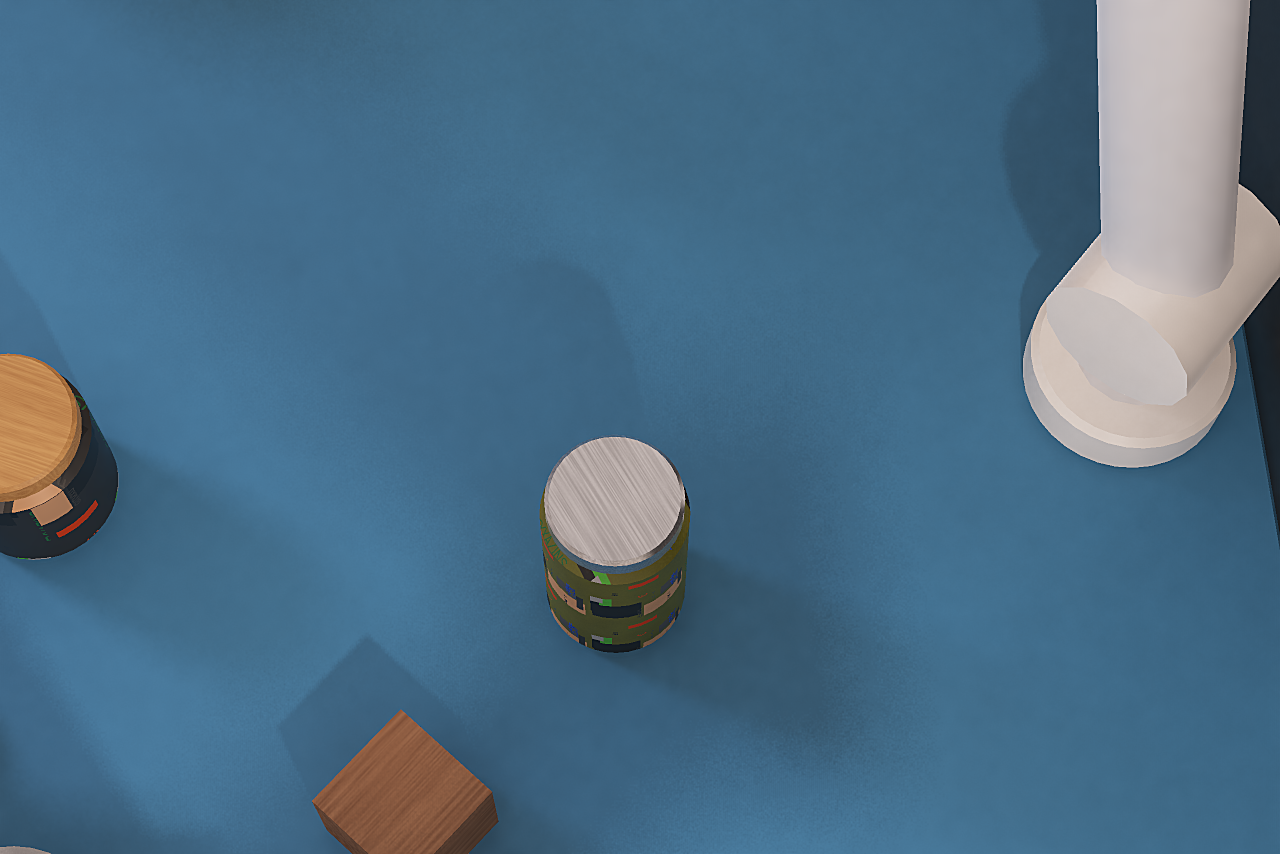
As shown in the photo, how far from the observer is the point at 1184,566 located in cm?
122.7

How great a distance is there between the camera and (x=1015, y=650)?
120.9 cm

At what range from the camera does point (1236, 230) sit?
113.3 cm

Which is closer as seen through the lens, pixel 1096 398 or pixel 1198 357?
pixel 1198 357

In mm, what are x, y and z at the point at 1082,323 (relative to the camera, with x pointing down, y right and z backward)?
(-51, 217, -1154)

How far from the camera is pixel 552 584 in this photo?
1.16 metres

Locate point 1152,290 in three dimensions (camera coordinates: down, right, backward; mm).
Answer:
(-65, 243, -1117)

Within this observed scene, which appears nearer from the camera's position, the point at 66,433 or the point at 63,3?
the point at 66,433

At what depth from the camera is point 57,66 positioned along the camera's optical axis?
1340 millimetres

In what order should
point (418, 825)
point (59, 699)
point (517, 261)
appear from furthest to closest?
1. point (517, 261)
2. point (59, 699)
3. point (418, 825)

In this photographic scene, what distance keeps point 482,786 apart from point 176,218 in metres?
0.39

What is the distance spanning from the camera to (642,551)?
108.8cm

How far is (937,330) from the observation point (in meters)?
1.28

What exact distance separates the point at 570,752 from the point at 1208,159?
429 mm

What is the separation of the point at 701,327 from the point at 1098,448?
0.22 metres

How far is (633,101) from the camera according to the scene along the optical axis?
1334 millimetres

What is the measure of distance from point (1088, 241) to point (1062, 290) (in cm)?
16.8
